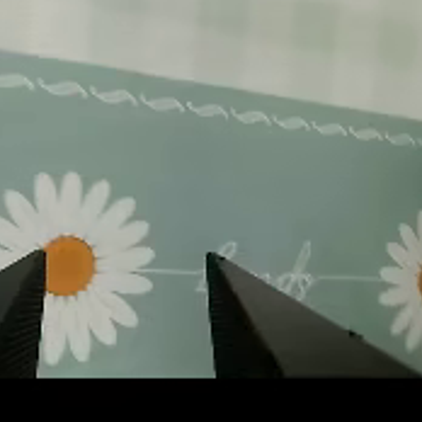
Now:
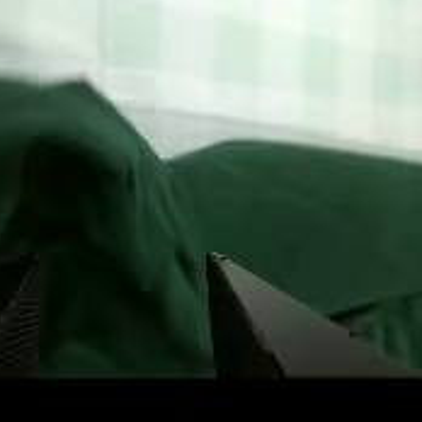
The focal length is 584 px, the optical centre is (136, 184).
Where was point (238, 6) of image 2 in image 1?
out of view
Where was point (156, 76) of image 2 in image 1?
out of view
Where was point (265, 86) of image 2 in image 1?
out of view
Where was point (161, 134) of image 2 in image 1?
out of view
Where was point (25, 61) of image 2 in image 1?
out of view
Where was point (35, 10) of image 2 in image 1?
out of view
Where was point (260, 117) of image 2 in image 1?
out of view
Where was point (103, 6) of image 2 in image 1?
out of view
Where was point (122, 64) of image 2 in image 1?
out of view
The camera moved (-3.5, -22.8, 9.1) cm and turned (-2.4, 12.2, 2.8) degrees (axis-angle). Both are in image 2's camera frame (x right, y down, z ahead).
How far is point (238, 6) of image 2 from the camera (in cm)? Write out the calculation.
Same point in image 1: out of view, so can't triangulate
Estimated depth ≈ 34.8 cm
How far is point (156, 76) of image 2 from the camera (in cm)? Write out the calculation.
Same point in image 1: out of view, so can't triangulate
Estimated depth ≈ 31.8 cm
